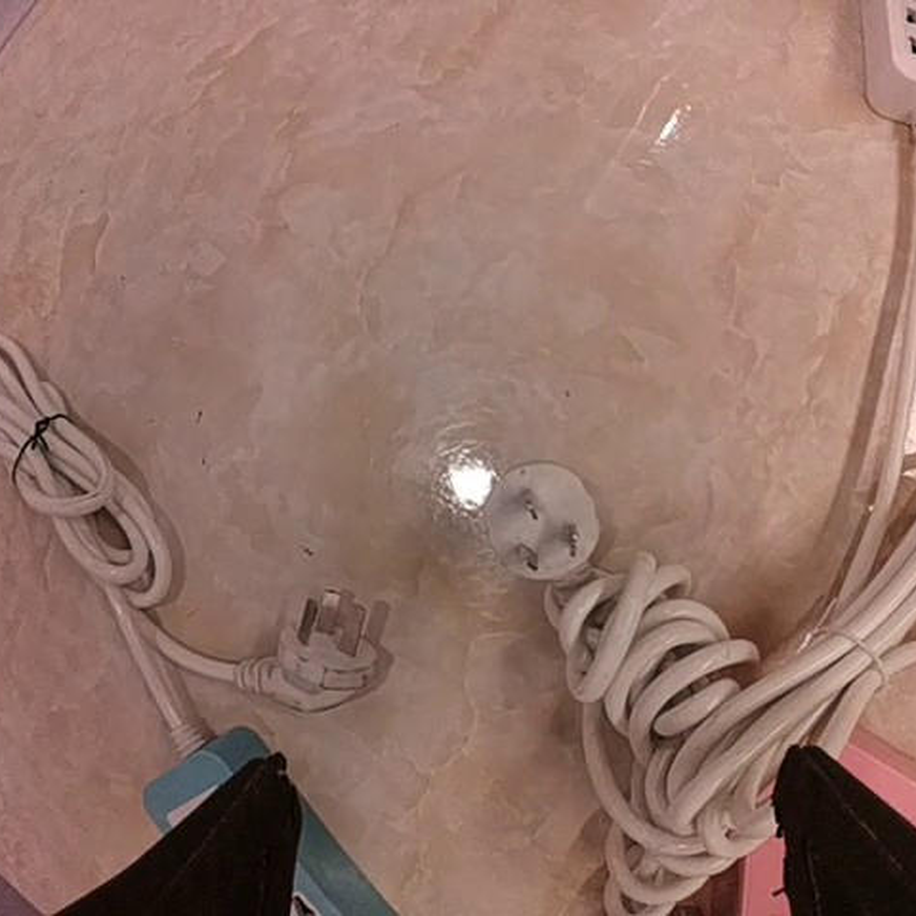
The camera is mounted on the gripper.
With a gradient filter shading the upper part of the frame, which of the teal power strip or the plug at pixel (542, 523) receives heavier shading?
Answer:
the plug
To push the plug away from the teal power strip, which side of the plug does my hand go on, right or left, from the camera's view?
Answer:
left
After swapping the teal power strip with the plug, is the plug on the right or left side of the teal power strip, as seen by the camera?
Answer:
left
